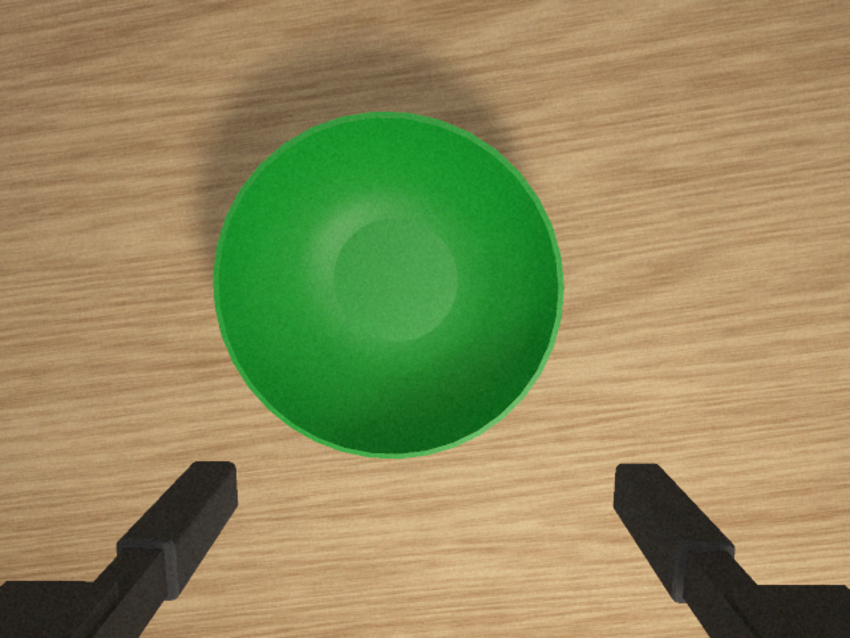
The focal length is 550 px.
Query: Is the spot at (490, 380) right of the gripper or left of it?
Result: Right
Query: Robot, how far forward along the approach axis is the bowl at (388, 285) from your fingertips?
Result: About 8.9 inches
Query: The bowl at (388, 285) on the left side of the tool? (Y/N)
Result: Y
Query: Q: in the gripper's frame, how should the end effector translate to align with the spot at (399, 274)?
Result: Left 0.7 inches, then up 1.1 inches
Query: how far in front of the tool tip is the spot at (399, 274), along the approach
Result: About 8.9 inches
